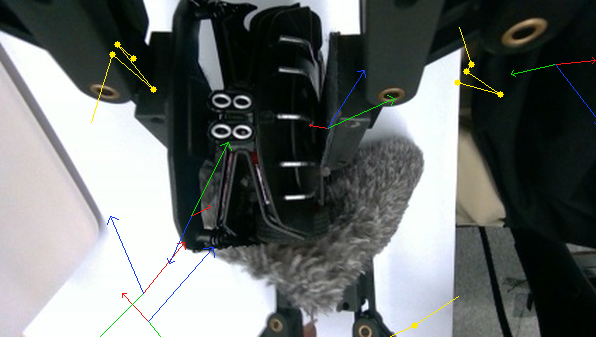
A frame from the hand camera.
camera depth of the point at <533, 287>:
41.6 centimeters
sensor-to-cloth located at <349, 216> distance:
13.6 centimeters
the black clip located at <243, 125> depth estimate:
7.9 centimeters
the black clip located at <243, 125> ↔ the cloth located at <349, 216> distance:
7.5 centimeters
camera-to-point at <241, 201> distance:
8.8 centimeters
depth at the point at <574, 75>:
21.9 centimeters
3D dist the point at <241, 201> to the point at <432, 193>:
18.5 centimeters
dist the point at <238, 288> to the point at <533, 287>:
40.1 centimeters
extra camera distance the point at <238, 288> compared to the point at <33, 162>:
9.0 centimeters
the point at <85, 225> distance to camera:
25.1 centimeters
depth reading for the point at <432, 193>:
23.0 centimeters
